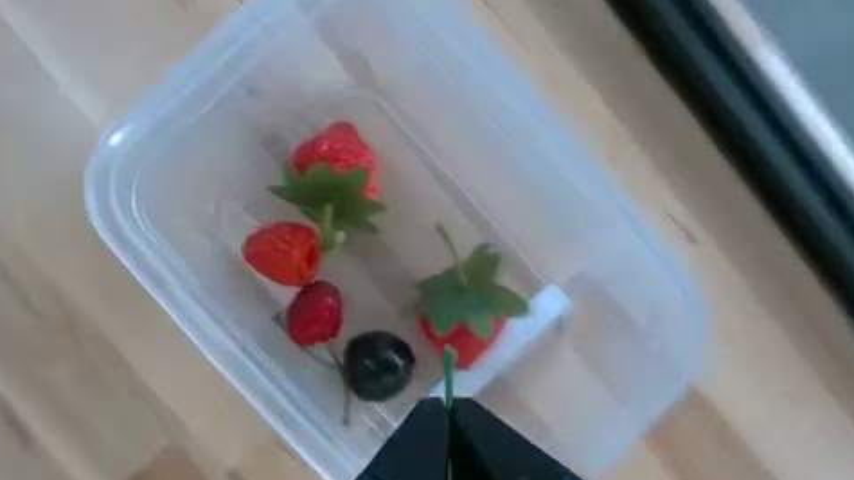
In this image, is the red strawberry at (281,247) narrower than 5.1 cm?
yes
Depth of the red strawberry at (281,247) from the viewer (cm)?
It's about 21.2 cm away.
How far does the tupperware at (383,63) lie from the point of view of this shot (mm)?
233 mm.
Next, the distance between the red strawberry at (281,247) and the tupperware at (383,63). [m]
Around 0.087 m.
